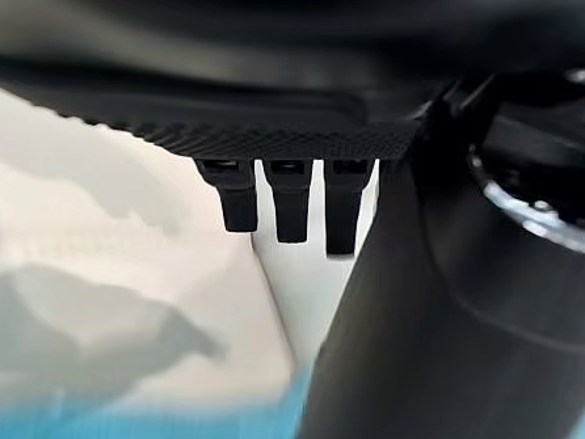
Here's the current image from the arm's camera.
Input: Does the point at (489, 410) or the point at (345, 177) sit farther from the camera?
Output: The point at (345, 177)
Input: Which one is less deep in the scene, the point at (476, 93) or the point at (139, 418)?
Output: The point at (476, 93)
Input: which is deeper the point at (114, 368) or the point at (243, 198)
Output: The point at (114, 368)
